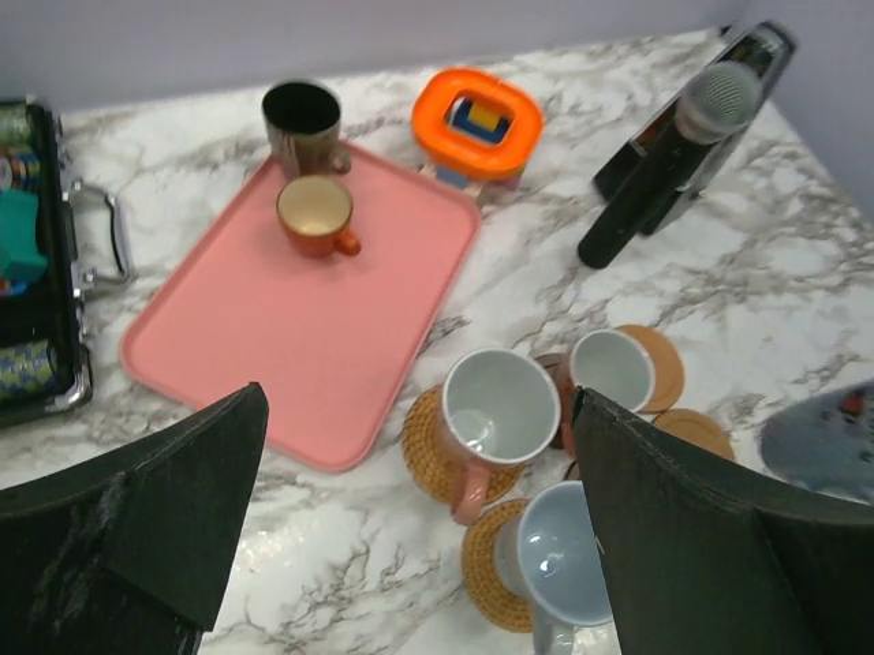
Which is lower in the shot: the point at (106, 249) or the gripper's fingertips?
the gripper's fingertips
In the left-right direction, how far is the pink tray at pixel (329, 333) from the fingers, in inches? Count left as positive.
+3.6
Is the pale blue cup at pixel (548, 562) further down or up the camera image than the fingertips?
down
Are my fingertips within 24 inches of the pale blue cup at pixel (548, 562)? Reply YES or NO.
YES
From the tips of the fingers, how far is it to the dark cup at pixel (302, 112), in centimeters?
42.5
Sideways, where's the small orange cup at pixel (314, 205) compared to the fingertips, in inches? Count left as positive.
+4.0
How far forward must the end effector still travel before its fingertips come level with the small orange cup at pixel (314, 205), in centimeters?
30.1
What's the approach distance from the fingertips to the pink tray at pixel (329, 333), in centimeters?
22.3
